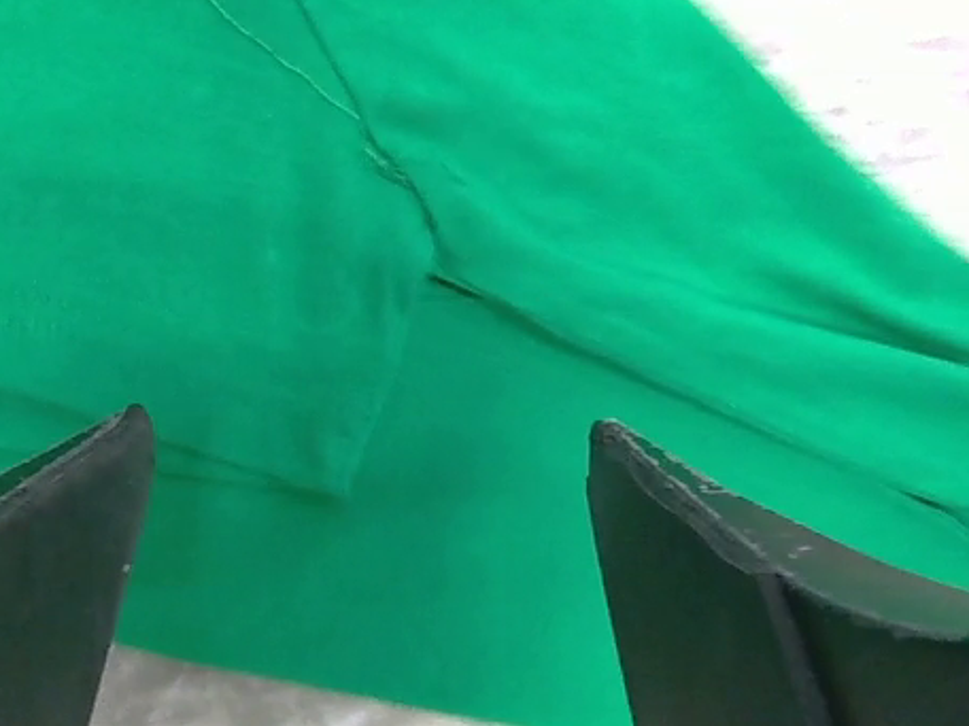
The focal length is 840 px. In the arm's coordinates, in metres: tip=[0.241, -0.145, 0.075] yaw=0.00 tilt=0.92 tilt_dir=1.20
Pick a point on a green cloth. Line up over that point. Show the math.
Green cloth: at (298, 139)
Where the gripper would land: (272, 397)
Error right in the picture ≈ 0.005 m
Error up in the picture ≈ 0.063 m
Picture right, in the arm's axes = (cos(yaw), sin(yaw)) = (cos(0.00), sin(0.00)) = (1.000, 0.000)
Picture up, in the arm's axes = (-sin(yaw), cos(yaw)) = (0.000, 1.000)
Move = error right × picture right + error up × picture up = 0.005 × (1.000, 0.000) + 0.063 × (0.000, 1.000) = (0.005, 0.063) m
New position = tip + move = (0.241, -0.145) + (0.005, 0.063) = (0.246, -0.082) m
Length of the move = √(0.005² + 0.063²) = 0.063 m
Lined up before moving (within 0.02 m)? 0.063 ≥ 0.02, so no
